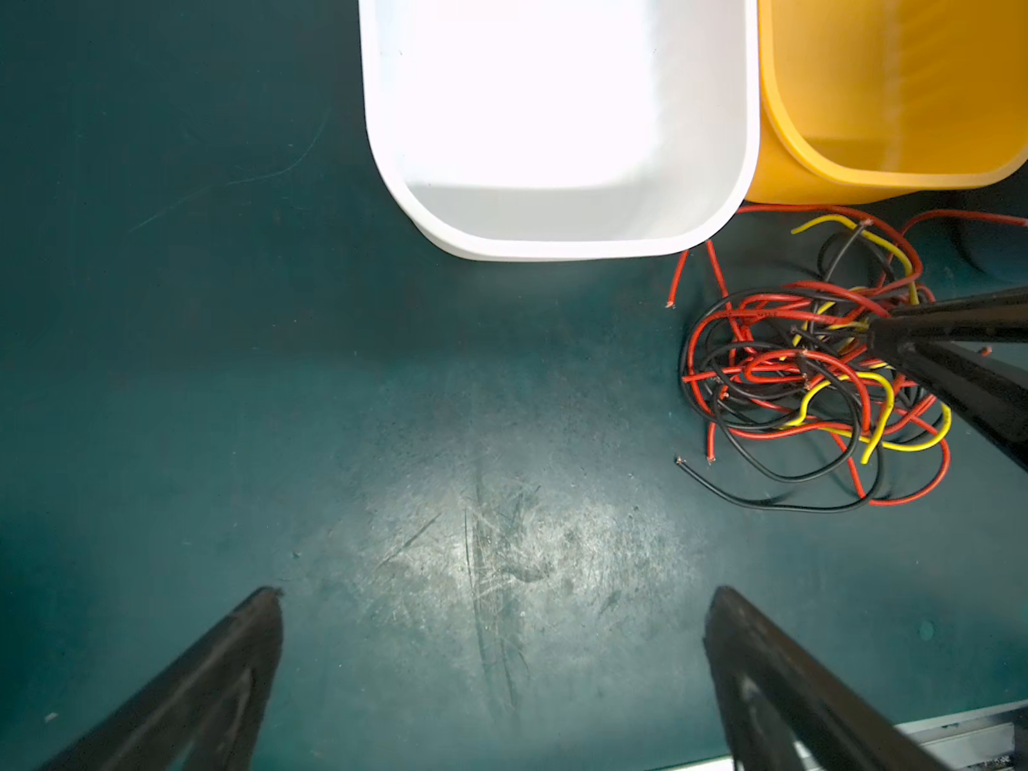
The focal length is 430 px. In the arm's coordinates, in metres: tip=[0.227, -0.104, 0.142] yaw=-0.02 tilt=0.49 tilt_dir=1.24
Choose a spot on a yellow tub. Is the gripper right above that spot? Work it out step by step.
Yellow tub: pixel (907, 89)
Spot straight below the gripper: (444, 474)
Offset right in the image: about 0.284 m
Offset up in the image: about 0.213 m
Image right, in the arm's axes = (cos(yaw), sin(yaw)) = (cos(-0.02), sin(-0.02)) = (1.000, -0.020)
Image up, in the arm's axes = (-sin(yaw), cos(yaw)) = (0.020, 1.000)
Move = offset right * image right + offset up * image up = 0.284 * (1.000, -0.020) + 0.213 * (0.020, 1.000) = (0.288, 0.207) m
Target = tip + move = (0.227, -0.104) + (0.288, 0.207) = (0.515, 0.103) m
Length of the move = sqrt(0.288^2 + 0.207^2) = 0.355 m
Lined up (within 0.02 m)? 0.355 >= 0.02, so no
